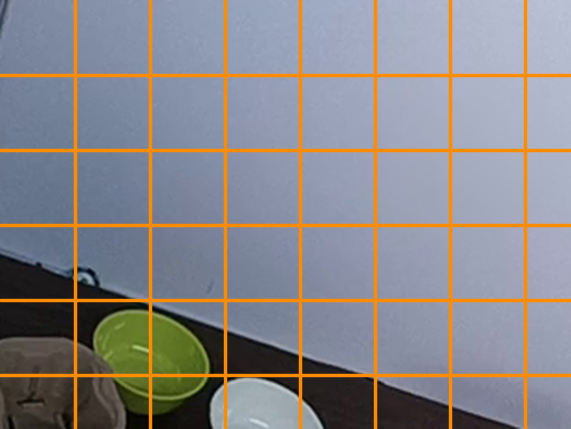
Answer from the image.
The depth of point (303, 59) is 58.7 centimetres.
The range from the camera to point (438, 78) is 60.0 centimetres.
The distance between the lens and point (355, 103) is 61.0 centimetres.
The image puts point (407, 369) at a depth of 77.2 centimetres.
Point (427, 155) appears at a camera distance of 63.7 centimetres.
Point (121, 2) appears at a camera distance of 55.1 centimetres.
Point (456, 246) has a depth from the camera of 69.0 centimetres.
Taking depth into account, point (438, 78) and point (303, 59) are 13.6 centimetres apart.
